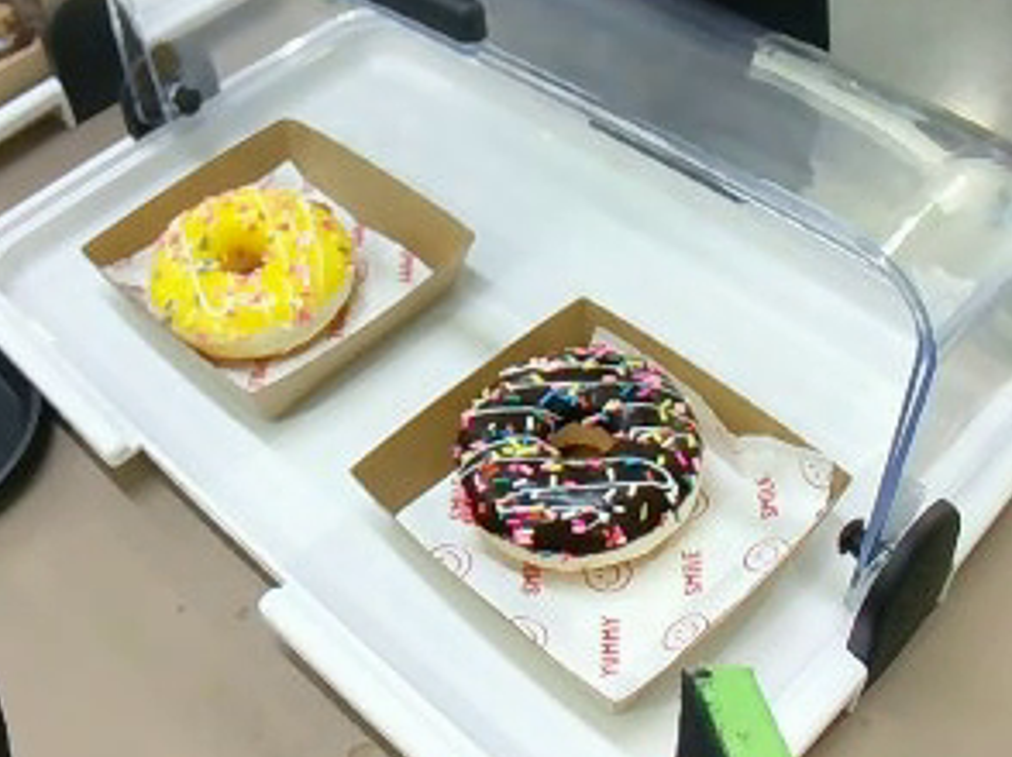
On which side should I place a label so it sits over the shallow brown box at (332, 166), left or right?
left

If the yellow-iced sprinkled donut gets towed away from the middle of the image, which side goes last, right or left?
right

